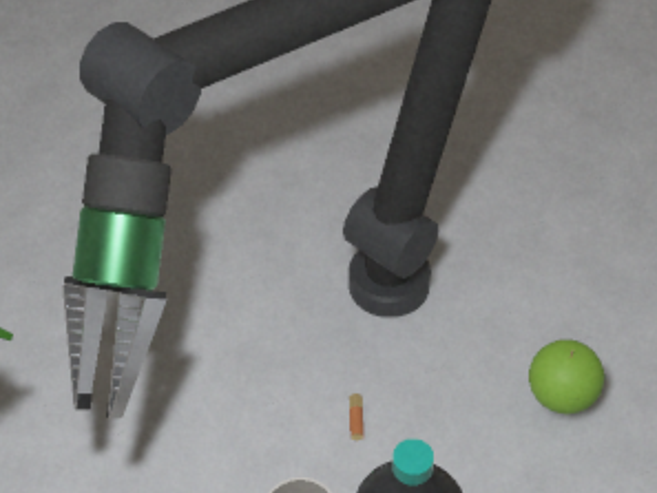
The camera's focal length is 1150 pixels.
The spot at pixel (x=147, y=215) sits 0.98 meters from the camera.
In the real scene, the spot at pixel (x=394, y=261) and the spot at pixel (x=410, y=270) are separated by 0.04 meters, point to point.
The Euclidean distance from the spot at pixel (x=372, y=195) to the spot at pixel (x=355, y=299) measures 0.13 meters.
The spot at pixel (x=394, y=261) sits 1.22 meters from the camera.
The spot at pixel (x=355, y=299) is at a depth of 1.30 meters.
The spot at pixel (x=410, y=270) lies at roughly 1.25 meters from the camera.
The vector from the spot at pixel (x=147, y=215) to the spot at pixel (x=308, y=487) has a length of 0.29 meters.
